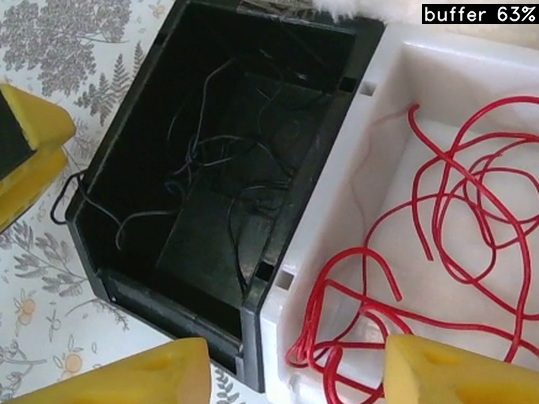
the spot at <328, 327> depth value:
25.1 cm
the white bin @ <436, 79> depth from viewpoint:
21.9 cm
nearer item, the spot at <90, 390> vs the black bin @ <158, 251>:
The spot at <90, 390>
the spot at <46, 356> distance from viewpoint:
32.8 cm
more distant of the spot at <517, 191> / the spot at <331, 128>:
The spot at <517, 191>
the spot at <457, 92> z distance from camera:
22.2 cm
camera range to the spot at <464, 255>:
24.5 cm
